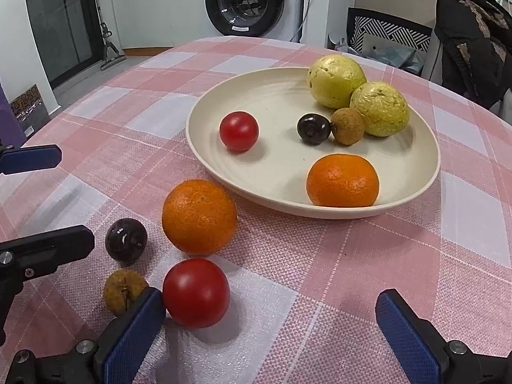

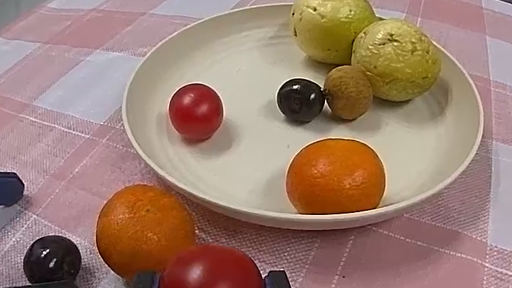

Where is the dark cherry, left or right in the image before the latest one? left
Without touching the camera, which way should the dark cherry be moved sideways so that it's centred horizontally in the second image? right
